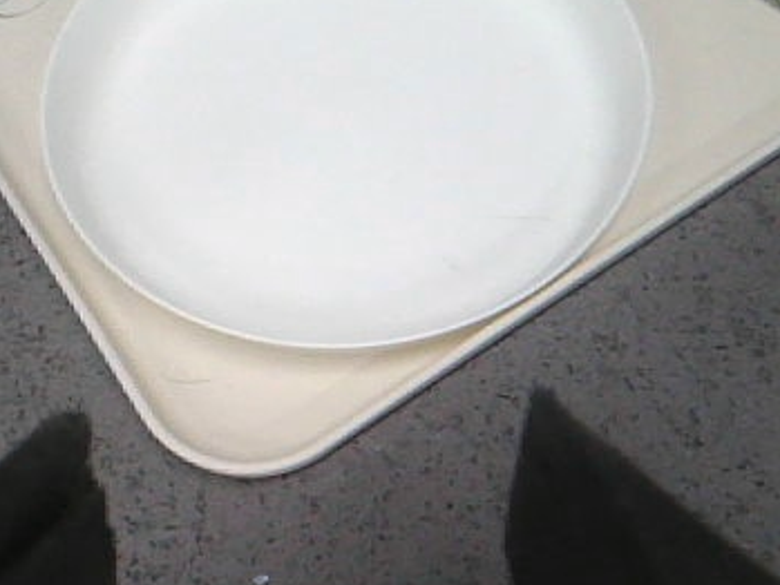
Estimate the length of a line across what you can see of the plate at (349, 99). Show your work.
Real size ≈ 18.3 cm
Edge pixels: (43, 109), (649, 109)
Apparent size = 649 - 43 = 606 px
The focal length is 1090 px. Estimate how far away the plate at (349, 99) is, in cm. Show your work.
Depth = focal length * real size / apparent size = 1090 * 18.3 / 606 = 32.9 cm
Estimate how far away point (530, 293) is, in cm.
29.7
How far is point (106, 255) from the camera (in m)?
0.307
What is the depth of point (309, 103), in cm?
35.3
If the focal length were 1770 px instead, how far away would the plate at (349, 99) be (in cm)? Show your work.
Depth = focal length * real size / apparent size = 1770 * 18.3 / 606 = 53.5 cm
